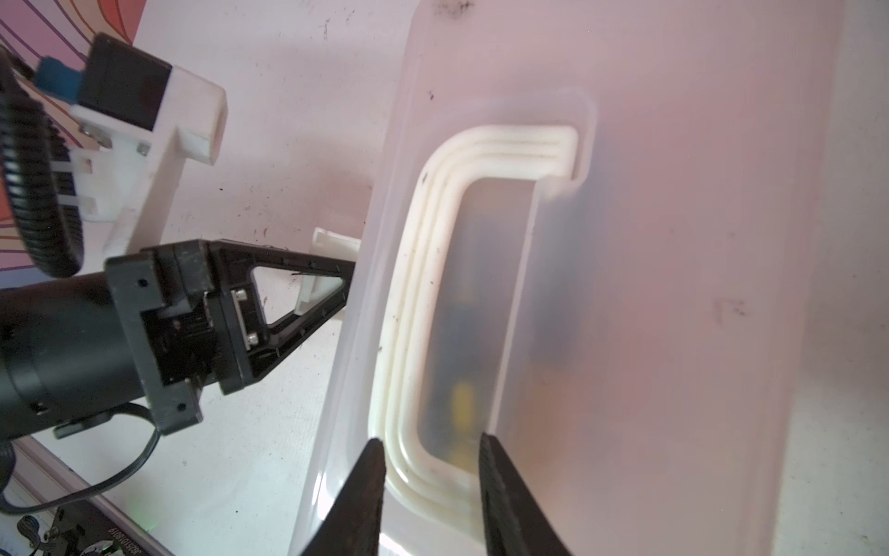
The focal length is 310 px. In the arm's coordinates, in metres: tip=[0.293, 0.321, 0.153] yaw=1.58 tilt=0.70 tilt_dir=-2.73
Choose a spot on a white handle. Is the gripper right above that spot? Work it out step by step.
White handle: pixel (418, 269)
Spot straight below the gripper: (442, 432)
Offset right in the picture: about -0.005 m
Offset up in the picture: about 0.056 m
Picture right, in the arm's axes = (cos(yaw), sin(yaw)) = (cos(1.58), sin(1.58)) = (-0.009, 1.000)
Picture up, in the arm's axes = (-sin(yaw), cos(yaw)) = (-1.000, -0.009)
Move = offset right * picture right + offset up * picture up = -0.005 * (-0.009, 1.000) + 0.056 * (-1.000, -0.009) = (-0.056, -0.006) m
New position = tip + move = (0.293, 0.321) + (-0.056, -0.006) = (0.237, 0.315) m
Distance to move = sqrt((-0.056)^2 + (-0.006)^2) = 0.056 m
Lined up (within 0.02 m)? 0.056 >= 0.02, so no
